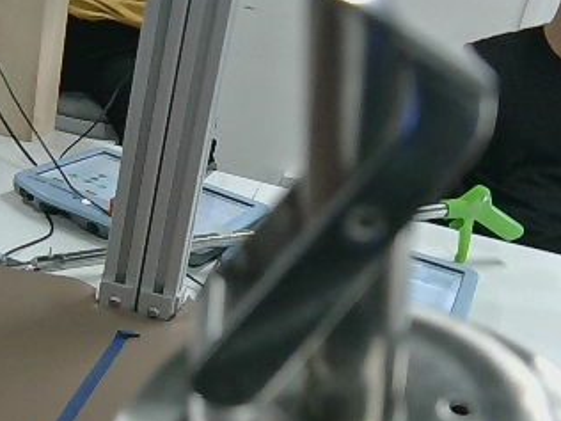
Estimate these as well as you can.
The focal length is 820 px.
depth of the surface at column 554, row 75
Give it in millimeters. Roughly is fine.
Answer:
Somewhere near 1593 mm.
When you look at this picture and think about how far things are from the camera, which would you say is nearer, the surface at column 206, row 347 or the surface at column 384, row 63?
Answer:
I'd say the surface at column 384, row 63.
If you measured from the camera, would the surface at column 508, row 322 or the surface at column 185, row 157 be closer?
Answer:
The surface at column 185, row 157 is in front.
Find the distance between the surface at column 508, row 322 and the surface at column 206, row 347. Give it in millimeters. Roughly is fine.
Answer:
864 mm
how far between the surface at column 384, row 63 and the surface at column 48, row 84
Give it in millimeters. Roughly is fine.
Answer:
They're about 1256 mm apart.
